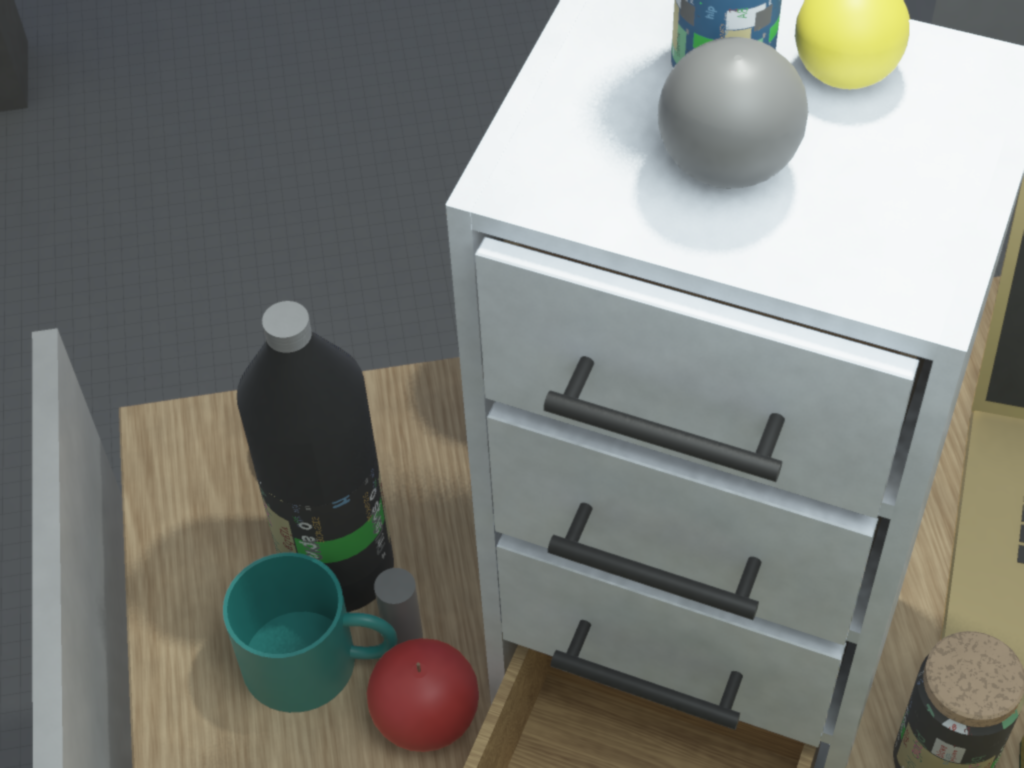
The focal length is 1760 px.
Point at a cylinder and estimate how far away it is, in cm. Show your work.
Pixel: (399, 603)
Opposite edges: (378, 609), (417, 602)
Apparent size = √((417 − 378)² + (609 − 602)²) = 40 px
True size ≈ 2.9 cm
Distance from the camera = focal length × true size / apparent size = 1760 × 2.9 / 40 = 127.6 cm
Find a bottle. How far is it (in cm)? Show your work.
Pixel: (316, 452)
Opposite edges: (255, 472), (374, 441)
Apparent size = √((374 − 255)² + (472 − 441)²) = 123 px
True size ≈ 8.5 cm
Distance from the camera = focal length × true size / apparent size = 1760 × 8.5 / 123 = 121.6 cm
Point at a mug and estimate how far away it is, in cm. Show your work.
Pixel: (290, 621)
Opposite edges: (243, 569), (344, 686)
Apparent size = √((344 − 243)² + (686 − 569)²) = 155 px
True size ≈ 11.7 cm
Distance from the camera = focal length × true size / apparent size = 1760 × 11.7 / 155 = 132.9 cm
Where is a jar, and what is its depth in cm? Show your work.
Pixel: (961, 704)
Opposite edges: (912, 691), (1013, 725)
Apparent size = √((1013 − 912)² + (725 − 691)²) = 107 px
True size ≈ 6.8 cm
Distance from the camera = focal length × true size / apparent size = 1760 × 6.8 / 107 = 111.9 cm
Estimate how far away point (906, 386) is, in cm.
80.8
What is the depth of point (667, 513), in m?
0.972
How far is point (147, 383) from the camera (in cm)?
254.8
